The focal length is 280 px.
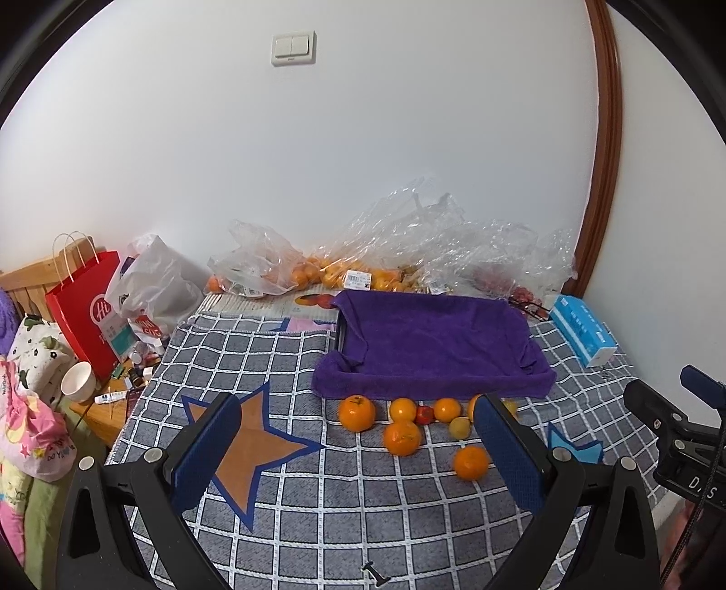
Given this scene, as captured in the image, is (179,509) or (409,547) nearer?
(179,509)

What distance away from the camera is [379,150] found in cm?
49.9

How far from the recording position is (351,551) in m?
0.190

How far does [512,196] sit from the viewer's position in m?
0.547

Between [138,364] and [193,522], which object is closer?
[193,522]

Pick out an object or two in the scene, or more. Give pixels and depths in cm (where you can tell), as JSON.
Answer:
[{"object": "small red fruit", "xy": [424, 414], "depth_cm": 31.5}, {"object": "purple-towel-lined tray", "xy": [436, 345], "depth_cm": 43.3}, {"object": "white cup", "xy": [77, 381]}, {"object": "blue tissue box", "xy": [583, 329], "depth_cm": 40.0}, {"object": "red paper bag", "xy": [89, 313]}, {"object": "orange star", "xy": [254, 445], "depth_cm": 28.1}]

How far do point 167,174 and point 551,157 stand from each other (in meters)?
0.925

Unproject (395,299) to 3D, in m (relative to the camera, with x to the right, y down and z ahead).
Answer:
(0.067, -0.029, 0.499)

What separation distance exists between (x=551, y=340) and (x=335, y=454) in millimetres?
449

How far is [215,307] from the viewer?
49.5 centimetres

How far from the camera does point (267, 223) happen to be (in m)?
0.579

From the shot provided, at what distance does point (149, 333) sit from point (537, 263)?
3.097 ft

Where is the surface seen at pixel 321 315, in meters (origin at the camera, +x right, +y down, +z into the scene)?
(-0.064, 0.000, 0.497)

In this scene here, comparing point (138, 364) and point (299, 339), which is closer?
point (299, 339)

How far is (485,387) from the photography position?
0.342 m

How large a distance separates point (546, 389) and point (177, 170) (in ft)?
2.754

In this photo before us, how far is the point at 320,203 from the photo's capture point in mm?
560

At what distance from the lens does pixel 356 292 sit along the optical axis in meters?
0.499
